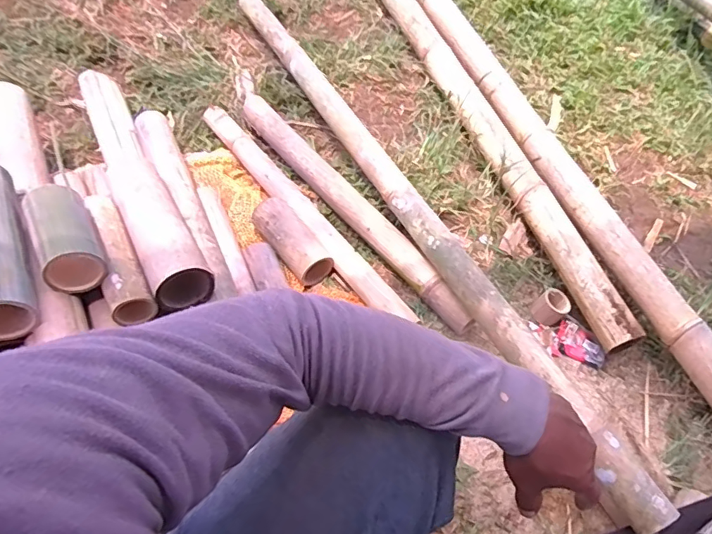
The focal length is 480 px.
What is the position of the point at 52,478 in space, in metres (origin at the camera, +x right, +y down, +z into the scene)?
(-0.103, 0.074, 0.170)

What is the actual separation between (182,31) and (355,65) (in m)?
0.467

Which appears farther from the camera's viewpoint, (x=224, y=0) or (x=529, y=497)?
(x=224, y=0)

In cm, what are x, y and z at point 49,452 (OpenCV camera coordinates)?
(-10.6, 6.6, 17.4)

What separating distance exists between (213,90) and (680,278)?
1.154 metres

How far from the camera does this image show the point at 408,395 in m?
0.345

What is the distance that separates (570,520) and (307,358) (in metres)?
0.604

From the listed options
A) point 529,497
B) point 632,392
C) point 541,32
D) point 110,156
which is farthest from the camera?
point 541,32

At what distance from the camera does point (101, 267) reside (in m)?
0.718

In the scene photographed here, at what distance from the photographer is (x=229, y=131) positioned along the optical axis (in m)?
1.148

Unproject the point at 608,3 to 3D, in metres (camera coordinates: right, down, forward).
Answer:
(0.801, -0.818, 1.558)

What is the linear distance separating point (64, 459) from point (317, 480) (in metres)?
0.238

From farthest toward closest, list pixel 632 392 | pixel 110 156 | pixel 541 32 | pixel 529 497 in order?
1. pixel 541 32
2. pixel 110 156
3. pixel 632 392
4. pixel 529 497

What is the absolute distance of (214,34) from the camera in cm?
141.1

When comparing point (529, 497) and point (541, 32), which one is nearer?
point (529, 497)

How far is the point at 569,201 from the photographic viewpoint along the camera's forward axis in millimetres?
1031

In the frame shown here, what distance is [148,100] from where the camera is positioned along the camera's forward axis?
4.152 ft

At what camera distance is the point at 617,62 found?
1.403 meters

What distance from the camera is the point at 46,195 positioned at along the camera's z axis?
75.2 centimetres

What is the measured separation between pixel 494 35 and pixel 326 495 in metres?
1.442

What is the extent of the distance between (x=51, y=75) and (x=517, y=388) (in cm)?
138.9

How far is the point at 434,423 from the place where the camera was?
0.354 m

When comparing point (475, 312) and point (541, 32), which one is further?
point (541, 32)
